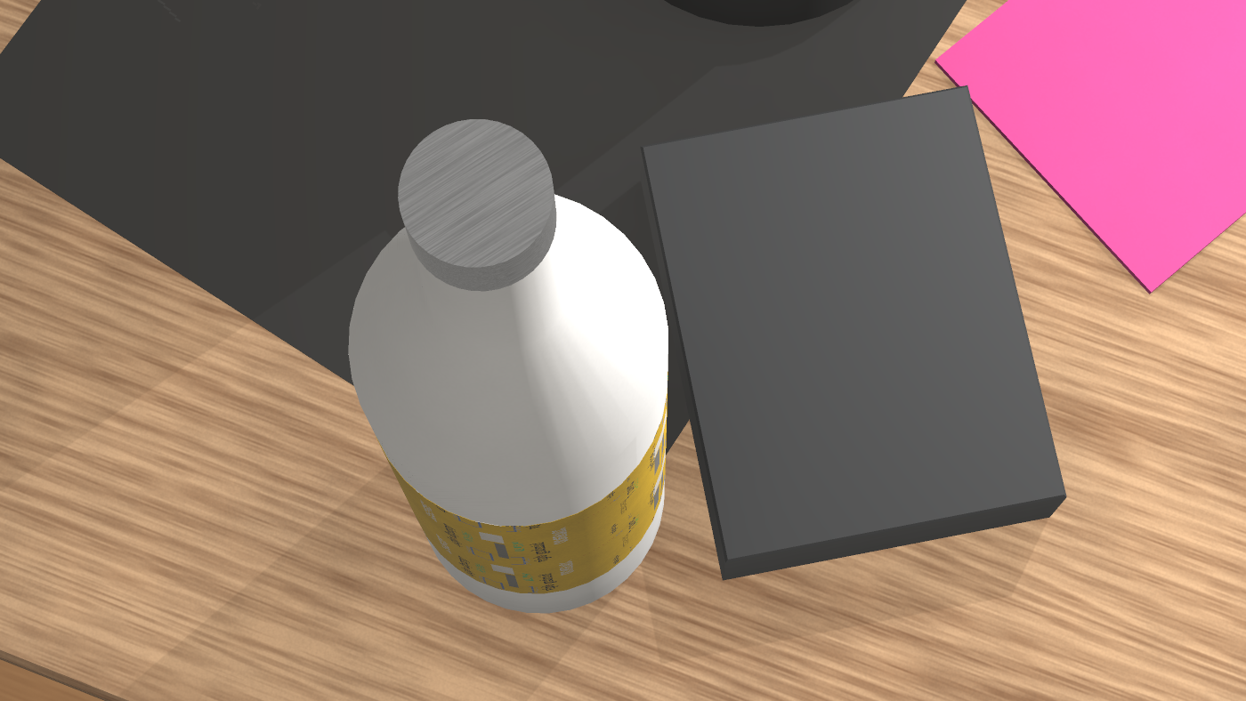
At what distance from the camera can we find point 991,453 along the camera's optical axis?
742 millimetres

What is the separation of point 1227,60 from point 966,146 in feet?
0.336

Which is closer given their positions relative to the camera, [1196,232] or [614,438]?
[614,438]

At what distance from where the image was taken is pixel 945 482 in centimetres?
74.0

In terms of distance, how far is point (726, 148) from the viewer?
76.6 centimetres

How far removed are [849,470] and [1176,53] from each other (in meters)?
0.183

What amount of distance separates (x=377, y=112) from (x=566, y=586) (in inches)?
7.03

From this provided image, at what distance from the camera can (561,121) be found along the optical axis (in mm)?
805

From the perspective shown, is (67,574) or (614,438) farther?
(67,574)

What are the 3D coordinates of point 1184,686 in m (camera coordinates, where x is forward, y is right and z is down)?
(0.760, 0.170, 0.101)

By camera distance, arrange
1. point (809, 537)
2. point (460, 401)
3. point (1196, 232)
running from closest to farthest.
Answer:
1. point (460, 401)
2. point (809, 537)
3. point (1196, 232)

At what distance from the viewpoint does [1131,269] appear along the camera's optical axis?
789 millimetres

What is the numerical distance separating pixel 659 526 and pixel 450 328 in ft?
0.819

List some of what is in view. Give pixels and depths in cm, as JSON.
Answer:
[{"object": "bottle", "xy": [514, 374], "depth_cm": 54.9}]

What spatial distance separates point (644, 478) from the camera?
0.653 metres

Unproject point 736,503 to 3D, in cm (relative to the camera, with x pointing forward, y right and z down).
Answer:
(73.9, 3.3, 4.5)

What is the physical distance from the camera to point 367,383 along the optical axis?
58.6cm

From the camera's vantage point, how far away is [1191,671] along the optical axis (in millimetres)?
761
